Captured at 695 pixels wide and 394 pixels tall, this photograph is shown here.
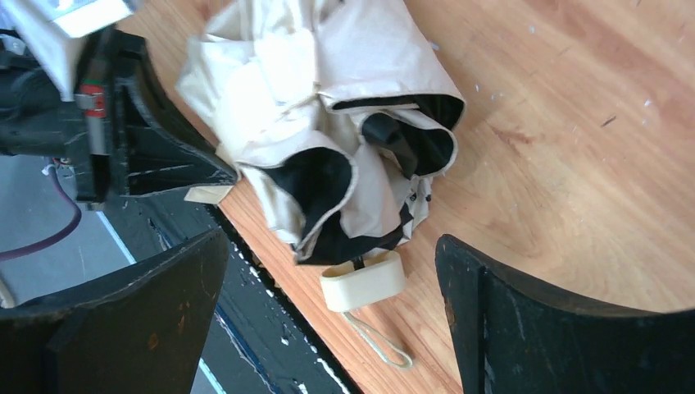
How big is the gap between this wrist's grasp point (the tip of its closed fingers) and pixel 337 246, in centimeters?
2.5

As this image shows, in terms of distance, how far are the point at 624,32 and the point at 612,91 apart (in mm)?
29

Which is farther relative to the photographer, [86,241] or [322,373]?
[86,241]

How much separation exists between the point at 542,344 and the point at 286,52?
0.464 ft

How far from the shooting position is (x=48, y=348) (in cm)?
6.1

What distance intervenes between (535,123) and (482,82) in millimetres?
39

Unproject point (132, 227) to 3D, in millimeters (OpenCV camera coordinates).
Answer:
(-221, 34, 365)

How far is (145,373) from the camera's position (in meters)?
0.089

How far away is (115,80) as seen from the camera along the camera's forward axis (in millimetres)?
185

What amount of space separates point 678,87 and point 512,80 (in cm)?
7.4

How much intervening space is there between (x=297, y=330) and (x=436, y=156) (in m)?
0.193

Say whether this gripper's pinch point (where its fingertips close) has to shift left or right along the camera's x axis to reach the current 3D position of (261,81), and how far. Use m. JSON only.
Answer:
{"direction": "left", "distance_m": 0.032}

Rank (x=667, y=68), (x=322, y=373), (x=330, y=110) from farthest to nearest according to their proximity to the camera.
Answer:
(x=322, y=373), (x=667, y=68), (x=330, y=110)

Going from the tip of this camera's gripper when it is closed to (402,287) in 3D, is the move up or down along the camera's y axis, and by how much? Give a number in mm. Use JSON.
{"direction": "down", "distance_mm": 41}

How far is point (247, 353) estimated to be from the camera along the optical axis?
315mm

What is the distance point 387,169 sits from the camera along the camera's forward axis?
17.2 centimetres

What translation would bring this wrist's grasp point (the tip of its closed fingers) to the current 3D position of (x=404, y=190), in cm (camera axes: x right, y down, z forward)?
(3.7, -2.0, 3.4)

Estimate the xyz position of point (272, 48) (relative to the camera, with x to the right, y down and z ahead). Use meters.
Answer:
(-0.032, -0.065, 0.156)

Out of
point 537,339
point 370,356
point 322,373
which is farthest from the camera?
point 322,373

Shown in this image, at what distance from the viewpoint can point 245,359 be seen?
315 mm

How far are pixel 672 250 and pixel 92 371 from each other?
0.245m

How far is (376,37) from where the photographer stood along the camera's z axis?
0.528ft

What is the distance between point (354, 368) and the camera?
0.272 meters

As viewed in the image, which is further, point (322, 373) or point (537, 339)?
point (322, 373)

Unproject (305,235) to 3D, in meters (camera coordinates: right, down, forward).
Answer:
(-0.017, 0.018, 0.154)

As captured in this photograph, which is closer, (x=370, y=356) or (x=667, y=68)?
(x=667, y=68)

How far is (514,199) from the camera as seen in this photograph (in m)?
0.208
